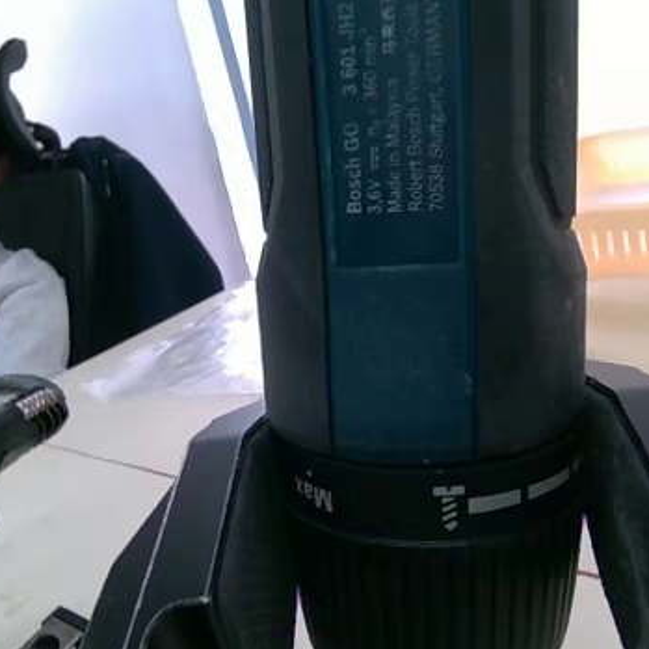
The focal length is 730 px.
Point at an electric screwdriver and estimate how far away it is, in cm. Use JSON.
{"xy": [421, 276], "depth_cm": 7.0}
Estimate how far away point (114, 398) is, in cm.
56.9
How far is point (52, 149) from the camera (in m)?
0.969
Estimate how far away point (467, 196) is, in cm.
6.8
